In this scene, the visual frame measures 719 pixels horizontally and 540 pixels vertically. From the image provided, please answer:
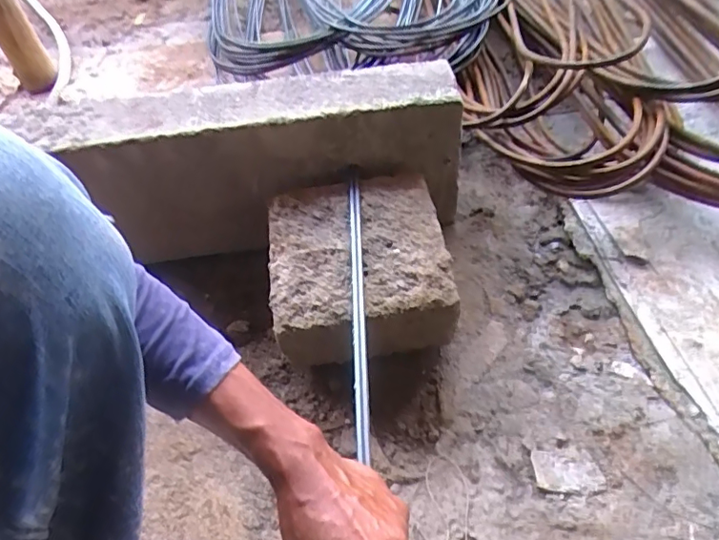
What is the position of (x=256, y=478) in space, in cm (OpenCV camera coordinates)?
(-10.7, 21.8, 56.9)

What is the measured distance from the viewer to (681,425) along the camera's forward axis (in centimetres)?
54.4

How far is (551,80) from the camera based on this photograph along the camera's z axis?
767 millimetres

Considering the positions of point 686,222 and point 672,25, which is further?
point 672,25

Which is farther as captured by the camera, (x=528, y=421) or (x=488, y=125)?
(x=488, y=125)

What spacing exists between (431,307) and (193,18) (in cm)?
112.5

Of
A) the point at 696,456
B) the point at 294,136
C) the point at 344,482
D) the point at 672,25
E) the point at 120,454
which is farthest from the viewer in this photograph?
the point at 672,25

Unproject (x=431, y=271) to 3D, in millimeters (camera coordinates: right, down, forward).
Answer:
(76, 2, 577)

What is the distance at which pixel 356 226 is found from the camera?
2.046 feet

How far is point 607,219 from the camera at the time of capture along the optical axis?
2.333ft

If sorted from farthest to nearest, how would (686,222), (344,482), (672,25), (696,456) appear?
(672,25) → (686,222) → (696,456) → (344,482)

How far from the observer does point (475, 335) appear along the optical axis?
26.17 inches

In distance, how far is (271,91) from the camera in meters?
0.664

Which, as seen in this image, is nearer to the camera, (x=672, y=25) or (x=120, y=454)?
(x=120, y=454)

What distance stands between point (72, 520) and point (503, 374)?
45.2 cm

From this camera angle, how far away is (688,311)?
622 mm

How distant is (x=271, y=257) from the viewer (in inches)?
23.96

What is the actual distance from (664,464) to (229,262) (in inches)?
21.86

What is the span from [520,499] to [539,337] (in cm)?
19.1

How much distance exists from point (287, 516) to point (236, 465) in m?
0.201

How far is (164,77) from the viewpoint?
1.034 m

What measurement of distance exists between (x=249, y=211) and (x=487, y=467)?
16.08 inches

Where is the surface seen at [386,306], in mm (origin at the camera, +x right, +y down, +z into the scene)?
(28, 38, 564)
